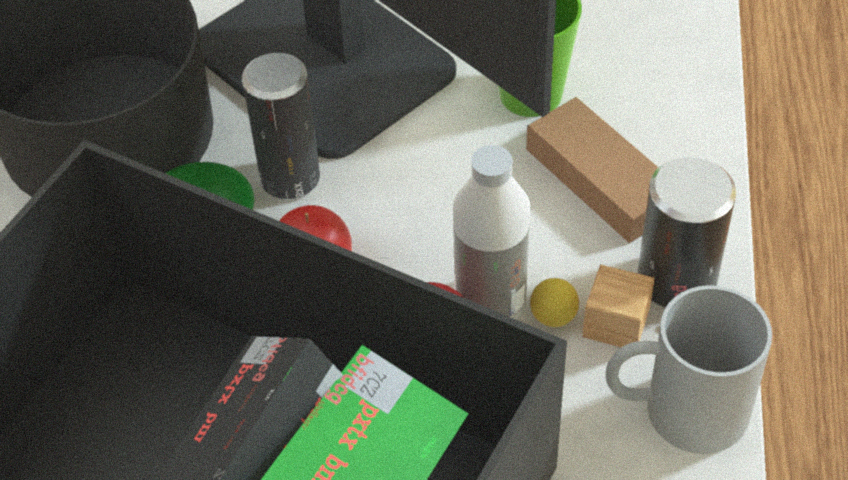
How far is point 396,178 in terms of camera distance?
4.262 ft

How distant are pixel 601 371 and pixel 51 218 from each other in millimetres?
441

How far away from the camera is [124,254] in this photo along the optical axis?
1.201 m

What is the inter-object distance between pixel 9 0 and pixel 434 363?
53.1 centimetres

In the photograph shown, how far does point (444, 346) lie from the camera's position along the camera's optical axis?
1.055m

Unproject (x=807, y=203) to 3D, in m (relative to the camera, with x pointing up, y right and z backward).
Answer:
(0.056, 0.591, -2.266)

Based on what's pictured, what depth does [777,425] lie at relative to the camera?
6.640 feet

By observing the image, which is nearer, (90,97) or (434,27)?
(434,27)

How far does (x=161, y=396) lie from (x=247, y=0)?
0.450m

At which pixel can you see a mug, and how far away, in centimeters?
(707, 344), 113.7 centimeters

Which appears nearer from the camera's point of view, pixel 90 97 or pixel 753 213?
pixel 90 97

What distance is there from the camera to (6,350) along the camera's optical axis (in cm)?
110.7

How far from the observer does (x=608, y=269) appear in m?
1.174

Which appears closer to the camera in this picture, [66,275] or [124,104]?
[66,275]

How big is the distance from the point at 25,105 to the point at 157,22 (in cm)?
14.6

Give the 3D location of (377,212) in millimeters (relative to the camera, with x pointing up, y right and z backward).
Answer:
(24, -40, -1276)

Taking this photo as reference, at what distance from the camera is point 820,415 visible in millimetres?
2032

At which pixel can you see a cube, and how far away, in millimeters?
[617, 306], 1151 millimeters

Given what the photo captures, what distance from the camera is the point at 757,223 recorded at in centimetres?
224.5
